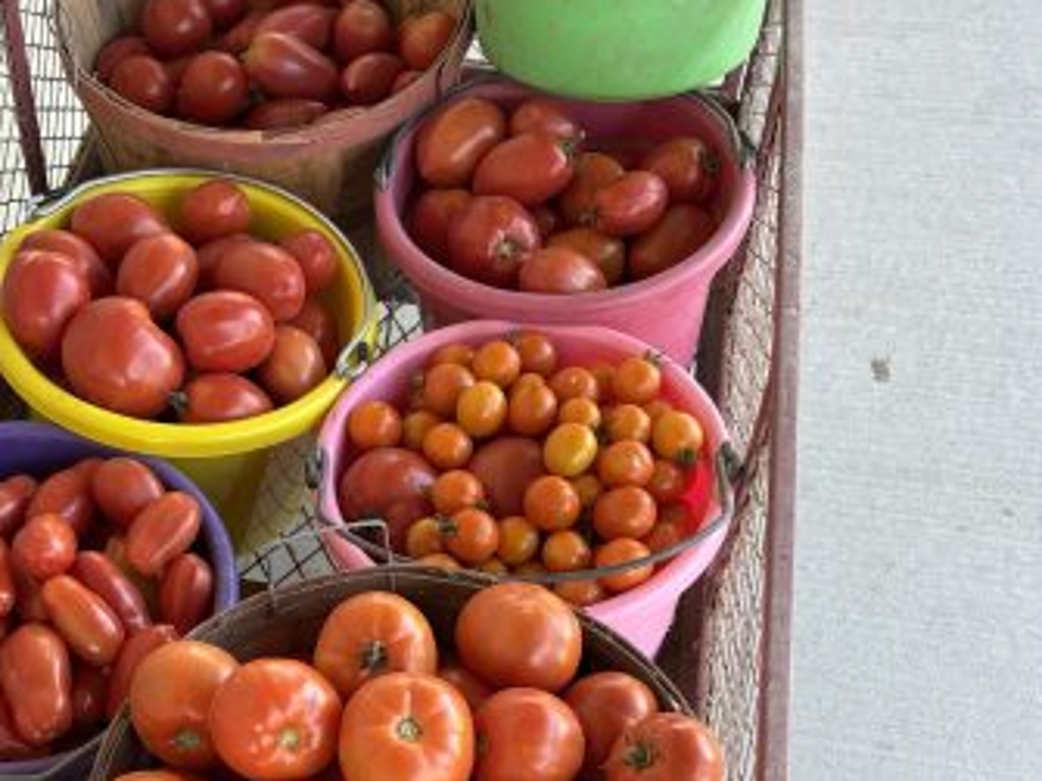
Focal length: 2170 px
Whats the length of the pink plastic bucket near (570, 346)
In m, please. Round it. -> ~0.3 metres
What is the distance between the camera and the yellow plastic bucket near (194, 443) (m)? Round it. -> ~1.6 metres
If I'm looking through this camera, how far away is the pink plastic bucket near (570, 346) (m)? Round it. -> ~1.7 metres
